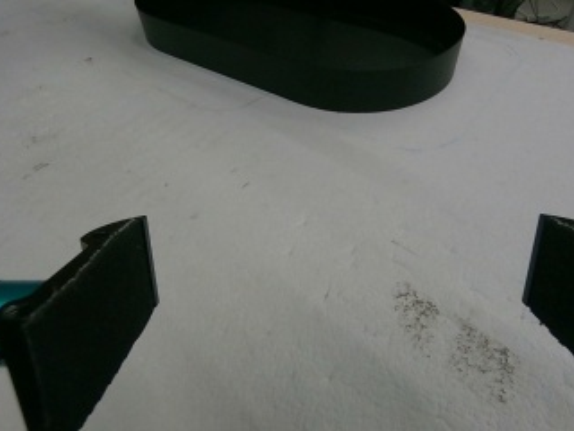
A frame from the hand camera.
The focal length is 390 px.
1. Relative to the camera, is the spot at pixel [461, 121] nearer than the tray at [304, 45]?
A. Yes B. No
A
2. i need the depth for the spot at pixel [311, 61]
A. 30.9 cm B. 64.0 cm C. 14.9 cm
A
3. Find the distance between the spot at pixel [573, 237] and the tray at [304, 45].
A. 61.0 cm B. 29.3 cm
B
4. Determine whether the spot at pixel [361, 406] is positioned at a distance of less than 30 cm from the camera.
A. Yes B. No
A
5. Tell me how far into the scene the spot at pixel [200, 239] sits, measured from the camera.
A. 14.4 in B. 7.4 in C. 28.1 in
B
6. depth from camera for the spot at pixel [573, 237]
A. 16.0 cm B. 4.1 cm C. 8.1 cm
C
